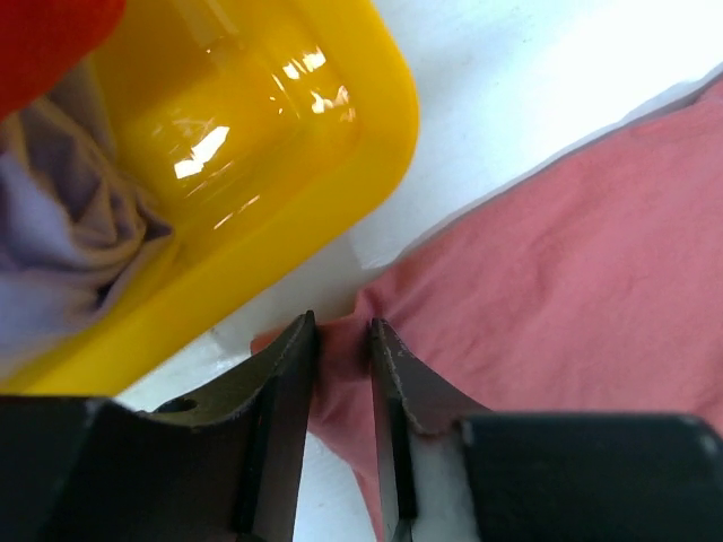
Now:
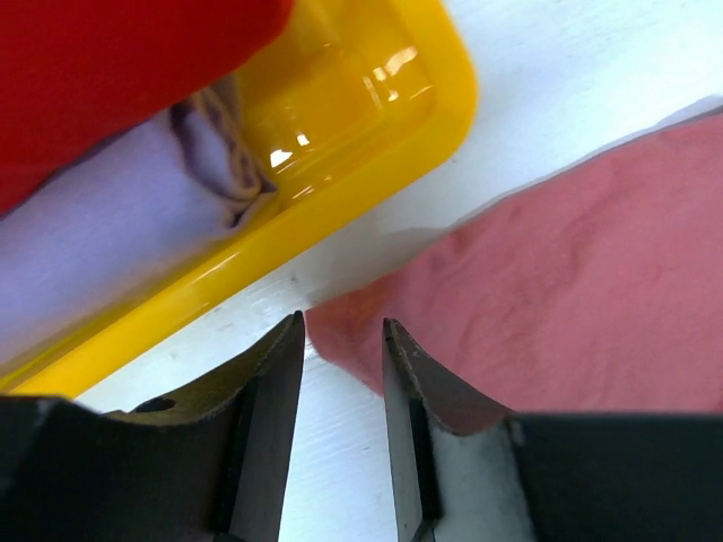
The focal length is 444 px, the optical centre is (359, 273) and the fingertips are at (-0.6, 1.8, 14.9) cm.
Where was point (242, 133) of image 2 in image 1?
[114, 160]
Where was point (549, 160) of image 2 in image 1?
[508, 166]
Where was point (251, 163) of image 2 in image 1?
[128, 201]
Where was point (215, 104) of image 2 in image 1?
[62, 129]
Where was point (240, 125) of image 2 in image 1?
[109, 150]
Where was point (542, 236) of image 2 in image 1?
[506, 256]
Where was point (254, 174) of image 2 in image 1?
[134, 216]
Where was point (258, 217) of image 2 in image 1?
[139, 281]
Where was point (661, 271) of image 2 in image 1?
[633, 282]
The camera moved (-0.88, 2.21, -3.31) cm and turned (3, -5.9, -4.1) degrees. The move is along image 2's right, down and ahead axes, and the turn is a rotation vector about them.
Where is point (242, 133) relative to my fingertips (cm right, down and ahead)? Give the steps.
Match in image 1: (114, 160)
Lens distortion: small
Without the rotation = (114, 160) rotated by (-3, 5.9, 4.1) degrees = (180, 175)
Disparity in x = 180 - 242 = -62 px
Pixels from centre = 180 - 359 = -179 px
Depth = (focal length * move right - pixels from centre * move ahead) / disparity = (444 * (-0.88) - (-179) * (-3.31)) / (-62) = (-390.72 - 592.49) / (-62) = -983.21 / (-62) = 15.9 cm
Right of the camera = (x - centre x) * depth / focal length = (242 - 359) * 15.9 / 444 = -4.2 cm
Down from the camera = (y - centre y) * depth / focal length = (133 - 273) * 15.9 / 444 = -5.0 cm
From the fingertips = (right, down, depth) - fingertips = (-4.2, -5.0, 15.9) - (-0.6, 1.8, 14.9) = (-3.6, -6.8, 1.0) cm
Between the fingers? no
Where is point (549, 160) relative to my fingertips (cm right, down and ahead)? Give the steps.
Match in image 1: (508, 166)
Lens distortion: small
Without the rotation = (508, 166) rotated by (-3, 5.9, 4.1) degrees = (566, 199)
Disparity in y = 199 - 160 = 39 px
Pixels from centre = 199 - 273 = -74 px
Depth = (focal length * move down - pixels from centre * move ahead) / disparity = (444 * 2.21 - (-74) * (-3.31)) / 39 = (981.24 - 244.94) / 39 = 736.3 / 39 = 18.9 cm
Right of the camera = (x - centre x) * depth / focal length = (549 - 359) * 18.9 / 444 = 8.1 cm
Down from the camera = (y - centre y) * depth / focal length = (160 - 273) * 18.9 / 444 = -4.8 cm
From the fingertips = (right, down, depth) - fingertips = (8.1, -4.8, 18.9) - (-0.6, 1.8, 14.9) = (8.7, -6.6, 4.0) cm
Between the fingers? no
